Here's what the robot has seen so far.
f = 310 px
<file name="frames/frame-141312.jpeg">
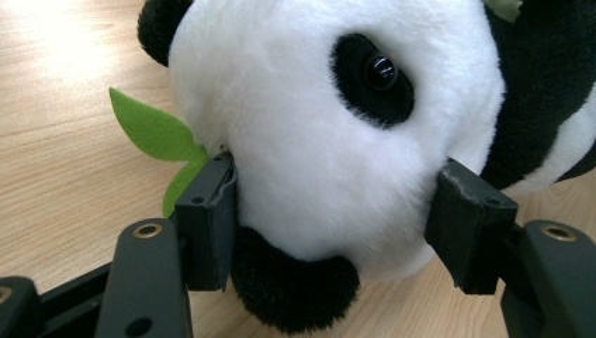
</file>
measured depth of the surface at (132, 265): 5.5 centimetres
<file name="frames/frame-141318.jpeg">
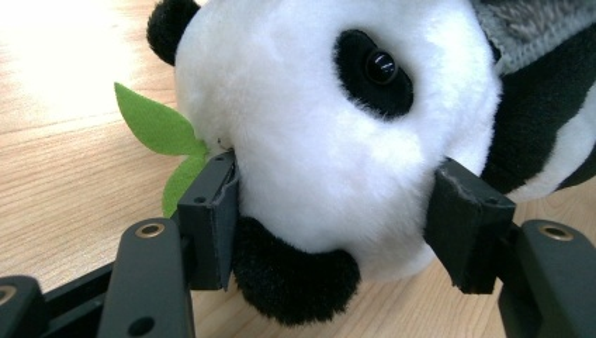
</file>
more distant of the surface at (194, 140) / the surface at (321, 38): the surface at (194, 140)
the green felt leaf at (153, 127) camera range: 10.6 centimetres
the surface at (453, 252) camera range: 7.0 centimetres
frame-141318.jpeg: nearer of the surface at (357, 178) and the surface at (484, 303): the surface at (357, 178)
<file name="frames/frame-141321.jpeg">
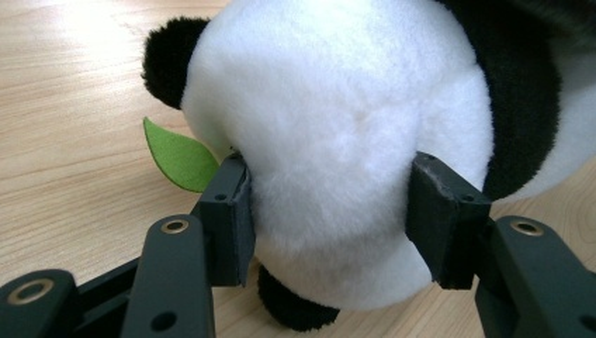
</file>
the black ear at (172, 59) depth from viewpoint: 9.9 centimetres
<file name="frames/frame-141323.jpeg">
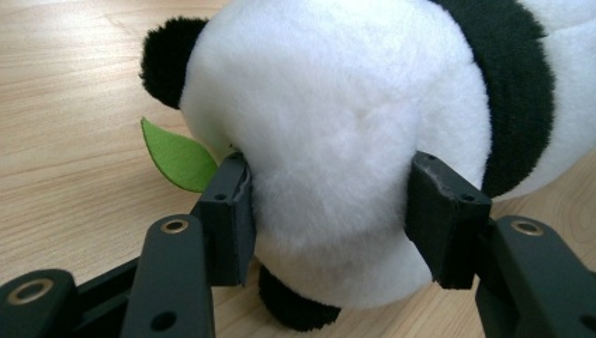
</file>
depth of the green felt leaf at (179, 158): 10.3 centimetres
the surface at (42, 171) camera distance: 14.0 centimetres
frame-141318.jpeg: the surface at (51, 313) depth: 5.7 centimetres
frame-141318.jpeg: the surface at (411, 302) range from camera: 14.7 centimetres
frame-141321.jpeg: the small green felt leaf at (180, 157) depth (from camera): 10.3 centimetres
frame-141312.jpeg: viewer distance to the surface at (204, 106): 9.2 centimetres
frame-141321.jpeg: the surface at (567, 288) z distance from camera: 4.9 centimetres
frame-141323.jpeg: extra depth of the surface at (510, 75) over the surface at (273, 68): 3.0 centimetres
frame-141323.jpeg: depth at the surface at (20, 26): 18.6 centimetres
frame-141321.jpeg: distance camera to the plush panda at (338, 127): 7.7 centimetres
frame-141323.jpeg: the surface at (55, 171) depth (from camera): 14.2 centimetres
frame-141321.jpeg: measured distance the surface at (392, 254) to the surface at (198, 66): 7.6 centimetres
